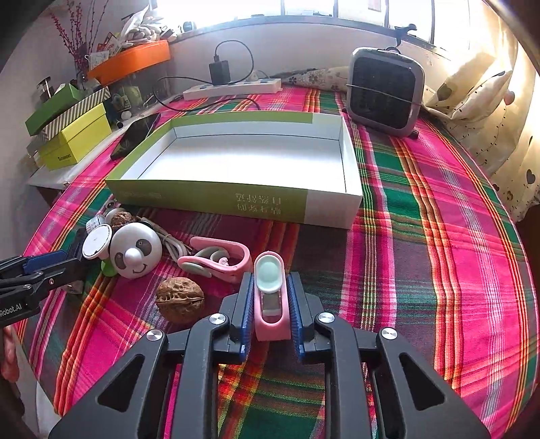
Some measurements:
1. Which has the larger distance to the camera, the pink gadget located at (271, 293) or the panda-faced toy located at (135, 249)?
the panda-faced toy
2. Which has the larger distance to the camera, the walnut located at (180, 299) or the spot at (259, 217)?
the spot at (259, 217)
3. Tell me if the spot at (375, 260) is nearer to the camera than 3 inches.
no
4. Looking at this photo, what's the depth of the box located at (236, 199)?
151 millimetres
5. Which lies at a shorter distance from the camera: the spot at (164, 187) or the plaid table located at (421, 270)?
the plaid table located at (421, 270)
